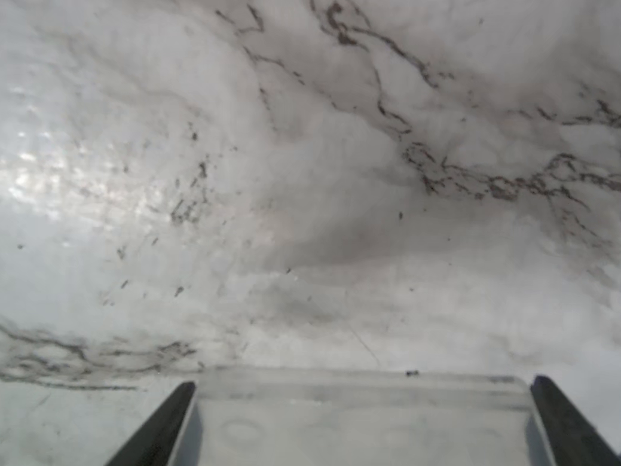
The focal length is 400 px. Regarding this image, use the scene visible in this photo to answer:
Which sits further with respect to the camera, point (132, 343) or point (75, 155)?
point (132, 343)

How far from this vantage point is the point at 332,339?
0.127 meters

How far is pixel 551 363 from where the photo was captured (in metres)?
0.136

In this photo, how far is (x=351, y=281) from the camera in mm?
117

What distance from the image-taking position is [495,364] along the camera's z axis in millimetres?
135

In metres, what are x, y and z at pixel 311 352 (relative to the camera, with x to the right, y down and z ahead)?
(0.001, 0.033, 0.129)

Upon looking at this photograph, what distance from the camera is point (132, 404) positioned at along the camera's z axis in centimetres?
13.6

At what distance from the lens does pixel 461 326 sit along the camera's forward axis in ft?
0.416

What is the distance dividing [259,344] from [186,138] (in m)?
0.062

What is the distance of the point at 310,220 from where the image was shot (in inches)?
4.23

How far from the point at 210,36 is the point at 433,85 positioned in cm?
5.2

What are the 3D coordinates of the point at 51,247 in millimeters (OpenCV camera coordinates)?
(-64, 2, 109)

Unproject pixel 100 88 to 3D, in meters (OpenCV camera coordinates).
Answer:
(-0.046, -0.030, 0.091)

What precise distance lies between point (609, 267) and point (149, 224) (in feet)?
0.442

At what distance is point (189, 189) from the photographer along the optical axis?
10.3 centimetres

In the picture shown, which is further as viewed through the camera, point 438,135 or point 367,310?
point 367,310

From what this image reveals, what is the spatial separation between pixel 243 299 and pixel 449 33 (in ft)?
0.280

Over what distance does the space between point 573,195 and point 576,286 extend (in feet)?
0.104

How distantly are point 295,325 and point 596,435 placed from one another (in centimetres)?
7.7

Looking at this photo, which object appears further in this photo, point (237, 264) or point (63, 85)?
point (237, 264)

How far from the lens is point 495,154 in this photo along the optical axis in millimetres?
99
